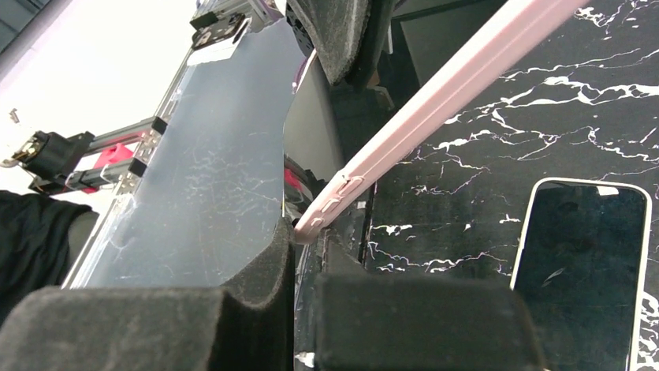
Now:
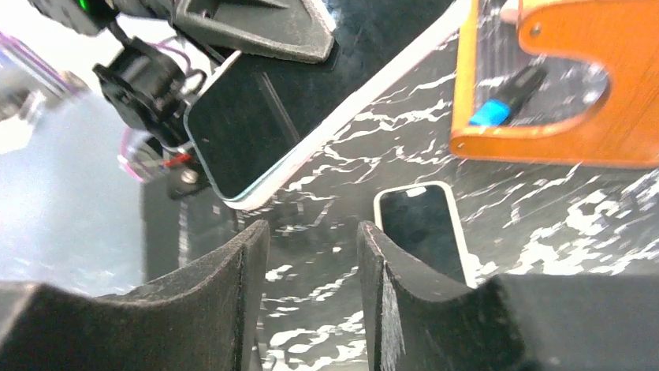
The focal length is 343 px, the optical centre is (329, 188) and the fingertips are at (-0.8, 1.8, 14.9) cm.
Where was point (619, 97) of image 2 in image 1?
out of view
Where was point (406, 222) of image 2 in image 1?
[564, 224]
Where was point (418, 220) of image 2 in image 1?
[584, 227]
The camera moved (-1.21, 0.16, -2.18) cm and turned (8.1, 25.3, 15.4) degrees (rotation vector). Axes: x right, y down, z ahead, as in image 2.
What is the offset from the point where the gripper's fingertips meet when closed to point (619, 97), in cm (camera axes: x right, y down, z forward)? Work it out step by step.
Match in image 1: out of view, so can't triangulate
Depth by eye ≈ 25.9 cm
Right of the camera ≈ 22.2 cm
Down from the camera ≈ -6.9 cm
Offset = (right, down, depth) - fingertips = (22.2, -6.9, 25.9) - (-0.8, 1.8, 14.9) = (23.0, -8.7, 11.0) cm
Between the fingers? no
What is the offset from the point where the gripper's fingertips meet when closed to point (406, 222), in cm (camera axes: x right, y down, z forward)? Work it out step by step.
Match in image 1: (564, 224)
Lens distortion: too large to triangulate
Depth by eye ≈ 33.5 cm
Right of the camera = (x - centre x) * depth / focal length = (406 - 329) * 33.5 / 343 = 7.5 cm
Down from the camera = (y - centre y) * depth / focal length = (222 - 188) * 33.5 / 343 = 3.3 cm
Offset = (right, down, depth) - fingertips = (7.5, 3.3, 33.5) - (-0.8, 1.8, 14.9) = (8.3, 1.5, 18.6) cm
Between the fingers? no
